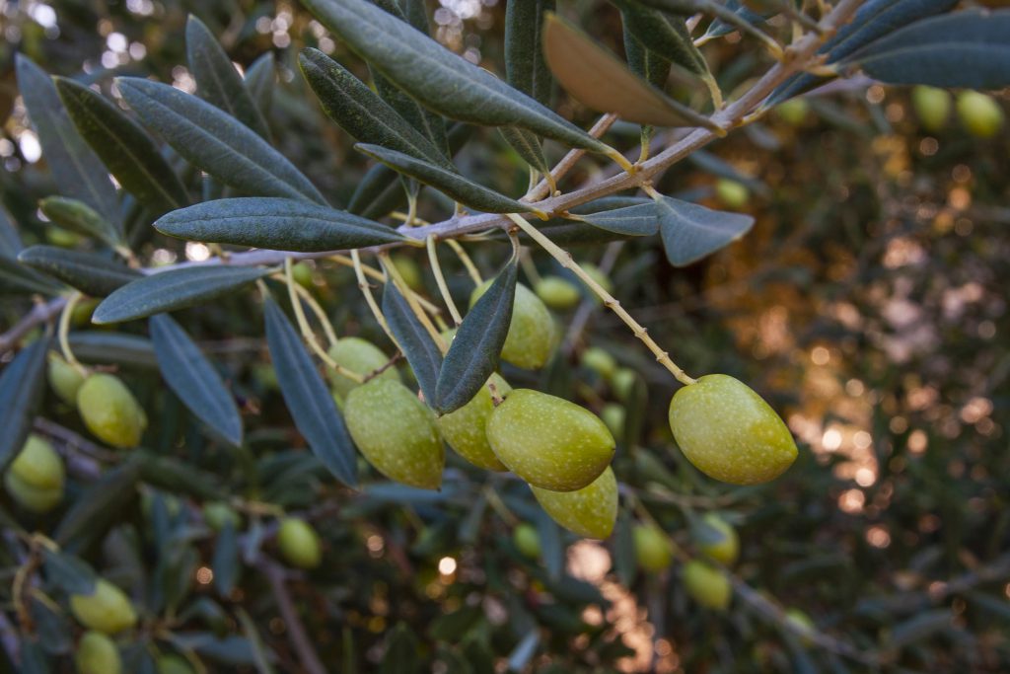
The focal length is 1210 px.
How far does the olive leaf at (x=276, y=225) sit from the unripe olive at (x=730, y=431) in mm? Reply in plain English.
The distance of the unripe olive at (x=730, y=431) from the olive leaf at (x=276, y=225) is about 94 mm.
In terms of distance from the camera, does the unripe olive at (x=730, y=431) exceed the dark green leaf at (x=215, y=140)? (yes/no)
no
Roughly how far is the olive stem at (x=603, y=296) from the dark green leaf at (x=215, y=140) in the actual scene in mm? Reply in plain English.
distance from the olive stem at (x=603, y=296) to the dark green leaf at (x=215, y=140) is roughly 100 mm
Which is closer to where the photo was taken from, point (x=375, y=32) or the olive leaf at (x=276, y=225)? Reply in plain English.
Comparing point (x=375, y=32) and the olive leaf at (x=276, y=225), the smaller distance from the camera belongs to point (x=375, y=32).
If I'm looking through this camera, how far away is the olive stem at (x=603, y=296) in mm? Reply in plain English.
The range from the camera to the olive stem at (x=603, y=296) is 216 mm.
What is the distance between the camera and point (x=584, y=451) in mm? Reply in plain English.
From where the picture was taken, point (x=584, y=451) is about 218 mm away.
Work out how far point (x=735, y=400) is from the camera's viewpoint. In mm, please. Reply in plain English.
From the lens, point (x=735, y=400) is about 218 mm away.
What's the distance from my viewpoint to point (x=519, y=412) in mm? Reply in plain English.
In this image, the depth of point (x=519, y=412) is roughly 222 mm.
